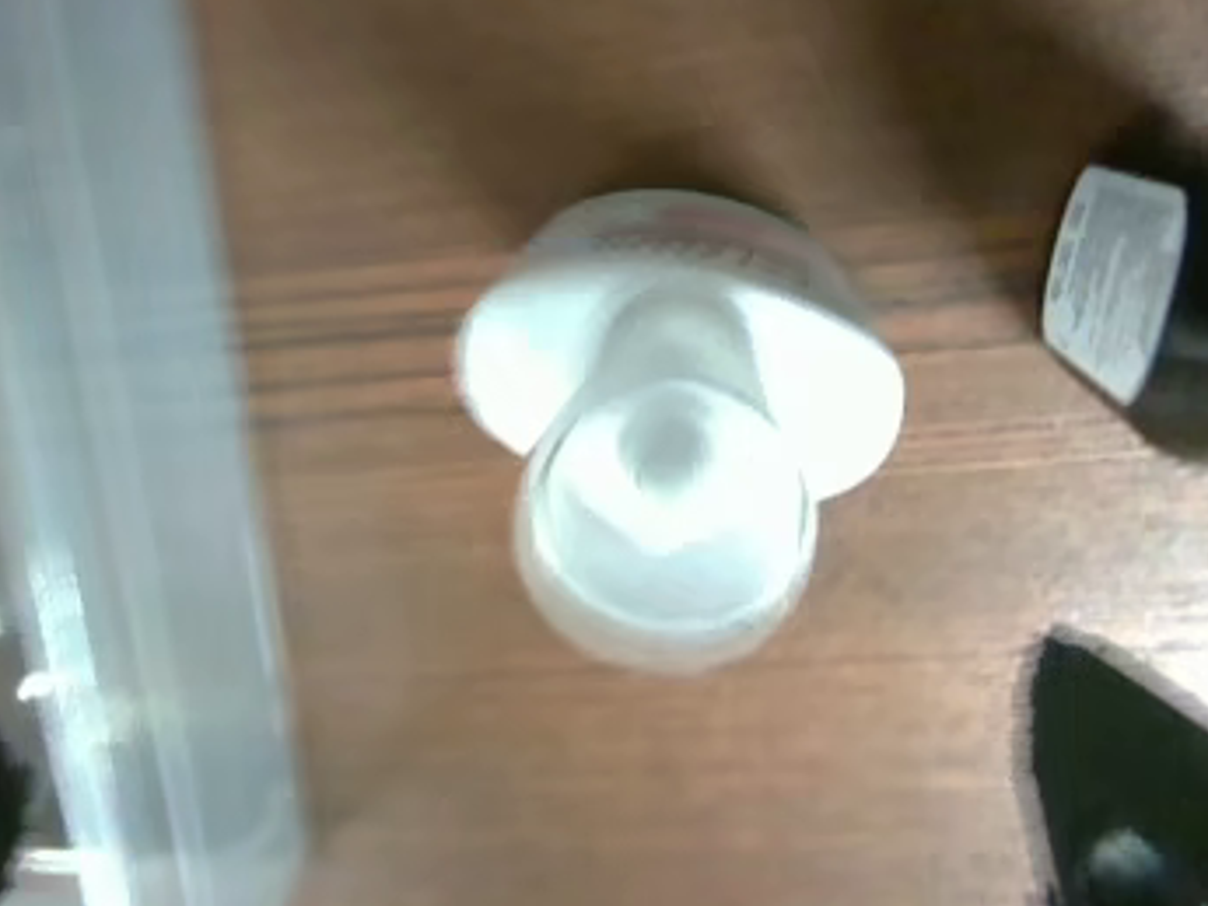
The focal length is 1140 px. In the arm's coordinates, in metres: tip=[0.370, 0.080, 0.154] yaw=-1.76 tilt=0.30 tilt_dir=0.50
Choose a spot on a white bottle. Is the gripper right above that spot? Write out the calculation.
White bottle: at (677, 372)
Where the gripper would land: (524, 550)
Error right in the picture: about 0.016 m
Error up in the picture: about 0.020 m
Picture right, in the arm's axes = (cos(yaw), sin(yaw)) = (cos(-1.76), sin(-1.76)) = (-0.188, -0.982)
Picture up, in the arm's axes = (-sin(yaw), cos(yaw)) = (0.982, -0.188)
Move = error right * picture right + error up * picture up = 0.016 * (-0.188, -0.982) + 0.020 * (0.982, -0.188) = (0.017, -0.019) m
New position = tip + move = (0.370, 0.080) + (0.017, -0.019) = (0.387, 0.061) m
Length of the move = sqrt(0.017^2 + (-0.019)^2) = 0.025 m
Lined up (within 0.02 m)? 0.025 >= 0.02, so no
